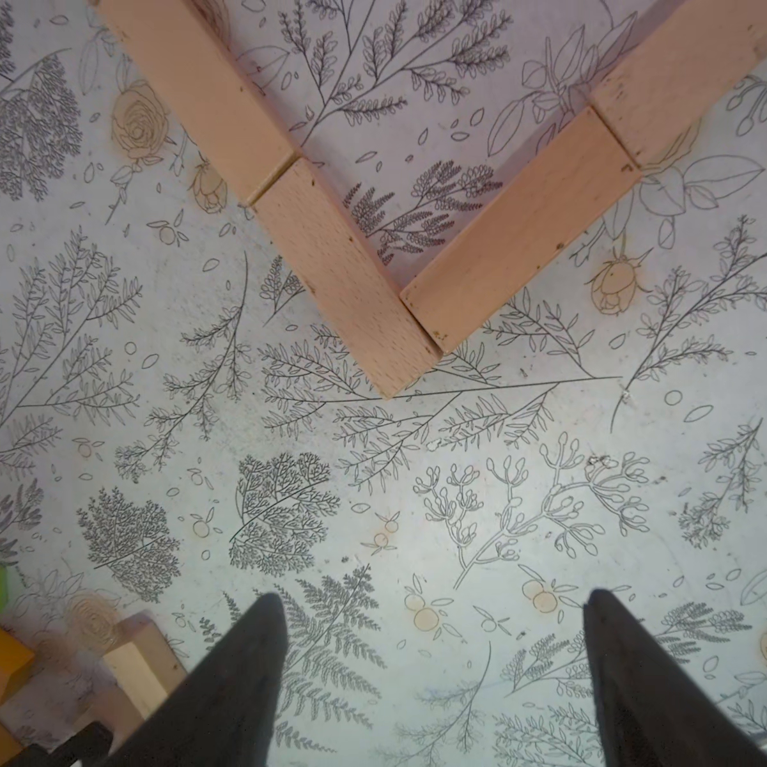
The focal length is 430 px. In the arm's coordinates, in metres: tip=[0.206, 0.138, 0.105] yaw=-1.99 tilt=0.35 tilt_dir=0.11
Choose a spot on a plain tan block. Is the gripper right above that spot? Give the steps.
Plain tan block: at (583, 171)
Where the gripper would land: (475, 458)
Gap right in the picture ≈ 0.036 m
Gap up in the picture ≈ 0.106 m
Picture right, in the arm's axes = (cos(yaw), sin(yaw)) = (cos(-1.99), sin(-1.99)) = (-0.407, -0.913)
Picture up, in the arm's axes = (-sin(yaw), cos(yaw)) = (0.913, -0.407)
Move = gap right * picture right + gap up * picture up = 0.036 * (-0.407, -0.913) + 0.106 * (0.913, -0.407) = (0.082, -0.076) m
Goal = tip + move = (0.206, 0.138) + (0.082, -0.076) = (0.288, 0.062) m
Length of the move = sqrt(0.082^2 + (-0.076)^2) = 0.112 m
Lined up (within 0.02 m)? 0.112 >= 0.02, so no
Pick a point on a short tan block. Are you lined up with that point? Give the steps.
Short tan block: at (186, 65)
Where the gripper would land: (475, 458)
Gap right in the picture ≈ -0.112 m
Gap up in the picture ≈ 0.146 m
Picture right, in the arm's axes = (cos(yaw), sin(yaw)) = (cos(-1.99), sin(-1.99)) = (-0.407, -0.913)
Picture up, in the arm's axes = (-sin(yaw), cos(yaw)) = (0.913, -0.407)
Move = gap right * picture right + gap up * picture up = -0.112 * (-0.407, -0.913) + 0.146 * (0.913, -0.407) = (0.179, 0.043) m
Goal = tip + move = (0.206, 0.138) + (0.179, 0.043) = (0.385, 0.181) m
Length of the move = sqrt(0.179^2 + 0.043^2) = 0.184 m
Lined up (within 0.02 m)? 0.184 >= 0.02, so no
